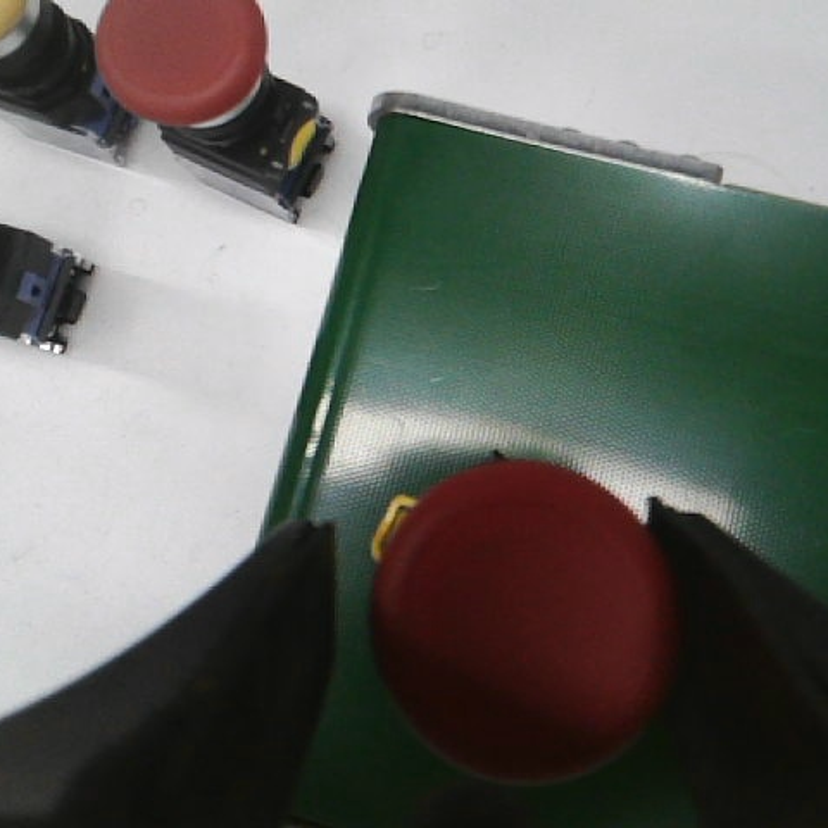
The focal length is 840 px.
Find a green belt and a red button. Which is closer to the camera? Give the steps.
Green belt: pixel (709, 347), depth: about 18.5 cm
Red button: pixel (523, 621), depth: about 10.5 cm
Compare the depths: 10.5 < 18.5
Answer: red button
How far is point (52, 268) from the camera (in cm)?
24.3
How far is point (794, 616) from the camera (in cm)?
9.1
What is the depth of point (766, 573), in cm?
10.1
